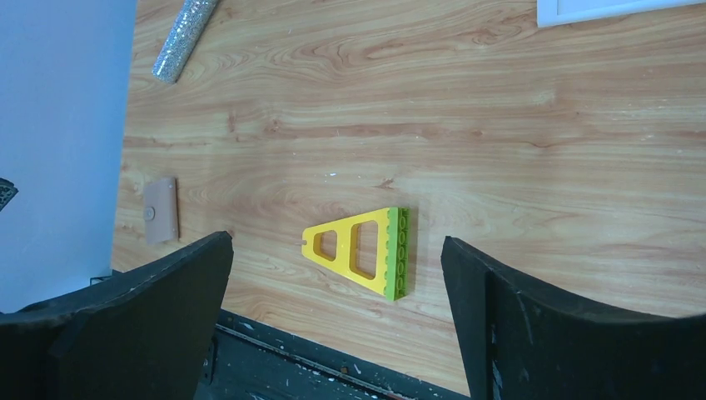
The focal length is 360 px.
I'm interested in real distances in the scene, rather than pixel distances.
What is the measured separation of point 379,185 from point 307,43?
224mm

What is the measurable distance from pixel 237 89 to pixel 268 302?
32.1 centimetres

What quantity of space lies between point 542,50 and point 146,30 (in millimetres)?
709

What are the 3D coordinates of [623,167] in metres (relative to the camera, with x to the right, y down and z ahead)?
(0.229, -0.026, 0.296)

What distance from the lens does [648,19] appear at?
29.3 centimetres

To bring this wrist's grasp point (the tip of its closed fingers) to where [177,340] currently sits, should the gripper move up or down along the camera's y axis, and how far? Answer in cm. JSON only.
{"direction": "down", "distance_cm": 2.3}

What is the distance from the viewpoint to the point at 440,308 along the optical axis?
368mm

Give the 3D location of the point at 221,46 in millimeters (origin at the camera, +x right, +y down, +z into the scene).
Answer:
(-207, -245, 574)

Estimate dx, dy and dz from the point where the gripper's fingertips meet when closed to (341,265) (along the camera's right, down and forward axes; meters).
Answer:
(-0.003, 0.060, 0.264)

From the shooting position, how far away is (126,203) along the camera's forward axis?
0.697m

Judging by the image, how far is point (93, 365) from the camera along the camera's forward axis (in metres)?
0.069

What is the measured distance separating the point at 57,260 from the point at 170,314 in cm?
79.3

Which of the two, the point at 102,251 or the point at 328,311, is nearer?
the point at 328,311

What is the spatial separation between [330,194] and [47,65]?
24.35 inches

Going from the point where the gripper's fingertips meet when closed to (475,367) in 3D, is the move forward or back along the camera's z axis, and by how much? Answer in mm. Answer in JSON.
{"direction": "back", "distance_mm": 41}

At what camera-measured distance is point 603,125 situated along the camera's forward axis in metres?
0.304

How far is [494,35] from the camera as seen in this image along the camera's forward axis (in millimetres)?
355

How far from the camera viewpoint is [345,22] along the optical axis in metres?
0.449

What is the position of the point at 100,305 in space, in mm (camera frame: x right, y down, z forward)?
(-54, 23, 77)

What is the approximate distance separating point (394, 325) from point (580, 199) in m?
0.222

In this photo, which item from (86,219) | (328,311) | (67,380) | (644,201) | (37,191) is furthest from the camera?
(86,219)

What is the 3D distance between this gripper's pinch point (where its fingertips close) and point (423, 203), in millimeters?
250

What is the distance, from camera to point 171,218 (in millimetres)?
613

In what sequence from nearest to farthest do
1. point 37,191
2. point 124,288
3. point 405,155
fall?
point 124,288 → point 405,155 → point 37,191

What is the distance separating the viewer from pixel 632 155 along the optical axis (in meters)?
0.293

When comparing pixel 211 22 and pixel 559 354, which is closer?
pixel 559 354

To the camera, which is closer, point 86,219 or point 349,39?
point 349,39
